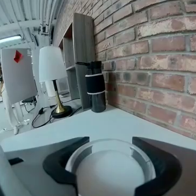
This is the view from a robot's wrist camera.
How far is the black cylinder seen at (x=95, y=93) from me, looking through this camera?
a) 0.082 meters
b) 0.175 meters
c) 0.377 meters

c

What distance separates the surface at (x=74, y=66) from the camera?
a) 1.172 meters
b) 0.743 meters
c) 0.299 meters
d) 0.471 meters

d

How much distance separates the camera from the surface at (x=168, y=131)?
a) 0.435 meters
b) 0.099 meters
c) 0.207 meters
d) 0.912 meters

c

